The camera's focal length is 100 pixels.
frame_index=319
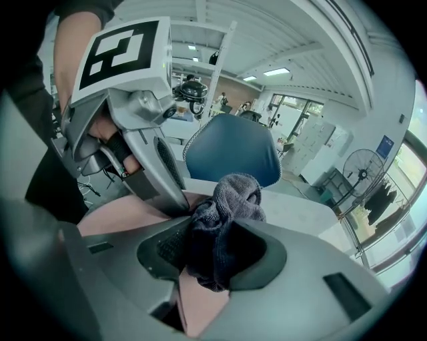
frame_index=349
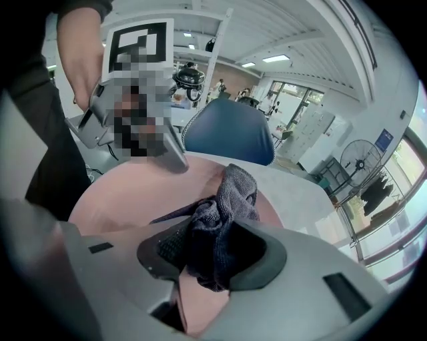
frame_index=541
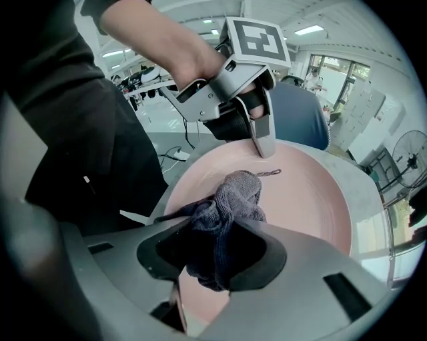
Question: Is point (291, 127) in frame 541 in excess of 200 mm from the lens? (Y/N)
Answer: Y

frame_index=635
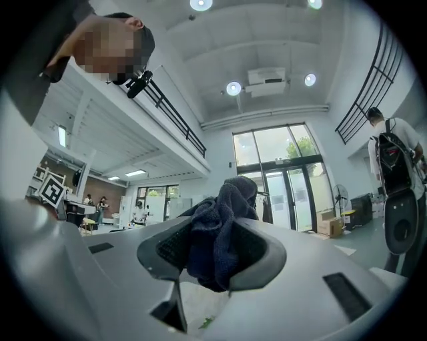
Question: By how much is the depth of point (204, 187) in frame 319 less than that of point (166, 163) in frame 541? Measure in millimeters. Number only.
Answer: 1076

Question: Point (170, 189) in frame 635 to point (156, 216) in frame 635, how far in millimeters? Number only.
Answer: 1468

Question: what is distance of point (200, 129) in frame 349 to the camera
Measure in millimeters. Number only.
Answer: 409

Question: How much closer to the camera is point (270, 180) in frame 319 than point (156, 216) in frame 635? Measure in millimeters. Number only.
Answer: 3653

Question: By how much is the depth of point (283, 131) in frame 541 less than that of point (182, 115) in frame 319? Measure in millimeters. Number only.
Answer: 1118

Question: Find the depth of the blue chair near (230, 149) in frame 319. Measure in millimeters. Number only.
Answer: 416

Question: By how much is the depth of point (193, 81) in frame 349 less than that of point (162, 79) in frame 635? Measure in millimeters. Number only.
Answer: 1285

